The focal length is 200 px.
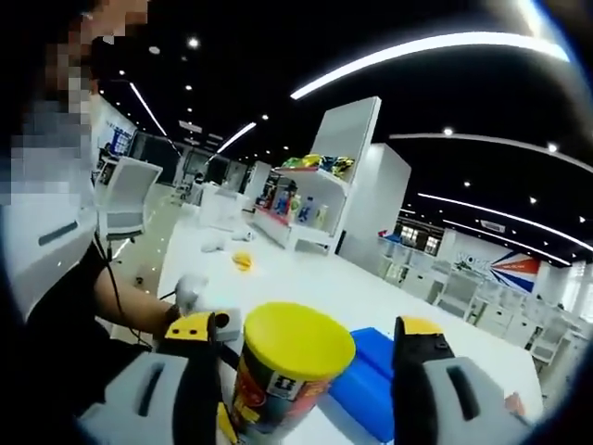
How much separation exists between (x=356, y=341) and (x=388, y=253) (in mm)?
2542

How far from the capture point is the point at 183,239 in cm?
69.9

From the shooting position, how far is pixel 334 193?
1.40 m

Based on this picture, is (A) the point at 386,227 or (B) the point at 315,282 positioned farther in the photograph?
(A) the point at 386,227

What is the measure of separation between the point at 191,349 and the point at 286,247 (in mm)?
1117

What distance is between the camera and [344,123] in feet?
5.05

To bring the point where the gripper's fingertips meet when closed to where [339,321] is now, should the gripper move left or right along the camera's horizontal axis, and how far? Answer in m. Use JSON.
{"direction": "right", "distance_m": 0.087}

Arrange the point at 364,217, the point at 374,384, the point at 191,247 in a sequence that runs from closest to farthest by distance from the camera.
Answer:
1. the point at 374,384
2. the point at 191,247
3. the point at 364,217

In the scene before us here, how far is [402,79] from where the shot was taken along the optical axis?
1.72 m

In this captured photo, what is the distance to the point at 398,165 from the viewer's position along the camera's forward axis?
10.732ft

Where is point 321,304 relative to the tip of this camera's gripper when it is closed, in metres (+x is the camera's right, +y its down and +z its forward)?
(0.037, 0.210, 0.472)

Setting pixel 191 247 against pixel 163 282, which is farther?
pixel 191 247

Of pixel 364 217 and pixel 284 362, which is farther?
pixel 364 217

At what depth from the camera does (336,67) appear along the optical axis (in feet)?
5.18

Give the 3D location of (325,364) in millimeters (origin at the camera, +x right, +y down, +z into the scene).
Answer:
(10, 74, 82)

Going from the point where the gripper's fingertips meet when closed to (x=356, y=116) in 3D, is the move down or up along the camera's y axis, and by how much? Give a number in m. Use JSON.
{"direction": "up", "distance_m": 0.949}

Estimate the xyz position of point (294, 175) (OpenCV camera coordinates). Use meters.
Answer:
(-0.094, -0.373, 1.505)

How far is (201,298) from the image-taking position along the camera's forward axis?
0.19m

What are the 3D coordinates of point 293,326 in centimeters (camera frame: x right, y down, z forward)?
(-0.8, 6.4, 10.8)

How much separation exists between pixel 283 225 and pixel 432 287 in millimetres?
1977

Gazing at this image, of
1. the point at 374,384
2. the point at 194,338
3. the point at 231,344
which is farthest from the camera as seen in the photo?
the point at 374,384

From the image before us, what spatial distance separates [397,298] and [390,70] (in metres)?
2.45

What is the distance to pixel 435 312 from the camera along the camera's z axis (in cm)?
76.0

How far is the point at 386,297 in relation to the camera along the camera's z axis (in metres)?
0.85

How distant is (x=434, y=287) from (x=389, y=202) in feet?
5.81

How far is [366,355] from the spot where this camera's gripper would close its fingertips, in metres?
0.35

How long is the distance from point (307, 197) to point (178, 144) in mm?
6254
